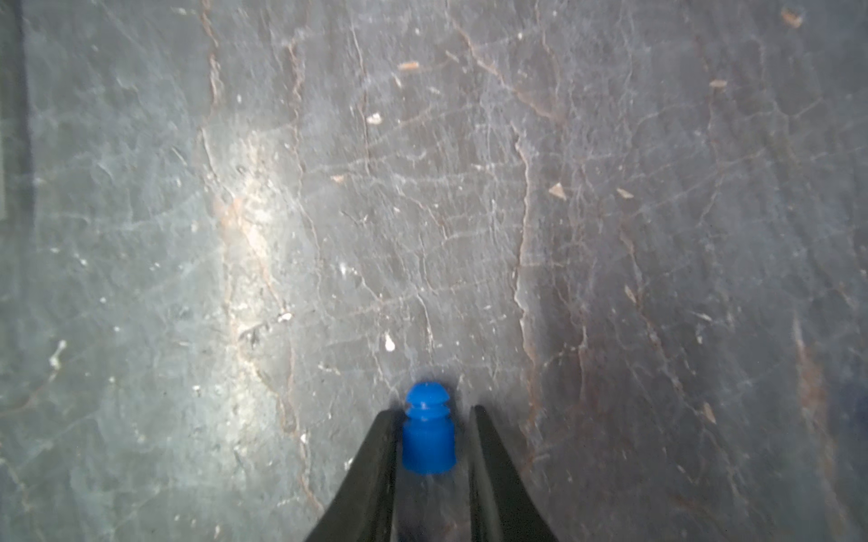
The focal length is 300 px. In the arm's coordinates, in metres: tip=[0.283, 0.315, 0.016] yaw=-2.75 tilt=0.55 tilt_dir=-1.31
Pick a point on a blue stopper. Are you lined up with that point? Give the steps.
Blue stopper: at (429, 430)
Where the gripper would land: (429, 435)
Error right in the image ~ -0.001 m
Error up in the image ~ 0.004 m
Image right, in the arm's axes = (cos(yaw), sin(yaw)) = (cos(-2.75), sin(-2.75)) = (-0.924, -0.382)
Image up, in the arm's axes = (-sin(yaw), cos(yaw)) = (0.382, -0.924)
Move = error right * image right + error up * image up = -0.001 * (-0.924, -0.382) + 0.004 * (0.382, -0.924) = (0.002, -0.003) m
Goal = tip + move = (0.283, 0.315) + (0.002, -0.003) = (0.285, 0.312) m
Length of the move = sqrt(0.002**2 + (-0.003)**2) = 0.004 m
Lined up (within 0.02 m)? 0.004 < 0.02, so yes
